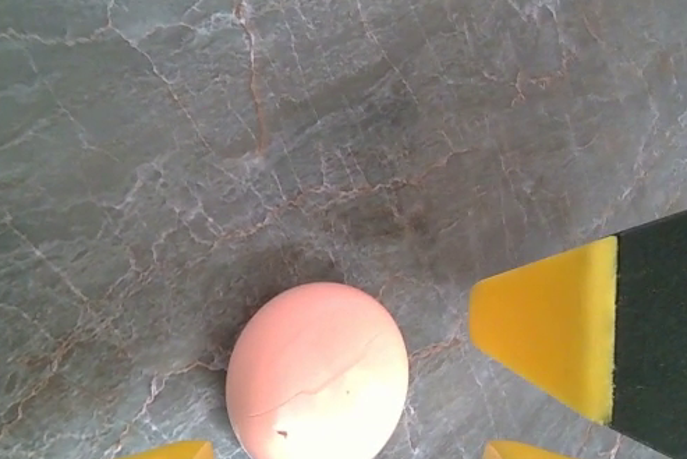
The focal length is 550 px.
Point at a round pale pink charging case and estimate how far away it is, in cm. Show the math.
Location: (317, 380)
Edge pixels: (226, 383), (407, 383)
Size in the image = 407 − 226 = 181 px
True size ≈ 4.4 cm
Depth = focal length × true size ÷ size in the image = 550 × 4.4 ÷ 181 = 13.4 cm
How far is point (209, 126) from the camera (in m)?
0.132
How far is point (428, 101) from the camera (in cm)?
17.3
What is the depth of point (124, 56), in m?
0.120
